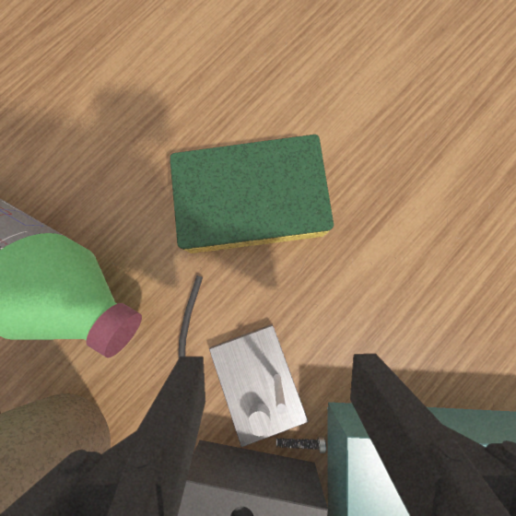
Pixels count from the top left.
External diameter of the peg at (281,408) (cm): 0.5
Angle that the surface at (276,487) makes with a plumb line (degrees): 0
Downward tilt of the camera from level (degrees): 83
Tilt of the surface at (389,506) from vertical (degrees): 90
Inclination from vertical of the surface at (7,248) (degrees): 56
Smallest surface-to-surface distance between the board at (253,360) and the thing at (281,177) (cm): 5.9
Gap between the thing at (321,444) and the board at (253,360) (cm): 0.4
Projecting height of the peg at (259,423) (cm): 1.2
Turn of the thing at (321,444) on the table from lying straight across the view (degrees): 2
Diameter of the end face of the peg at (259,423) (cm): 1.4
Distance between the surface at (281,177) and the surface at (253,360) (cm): 12.7
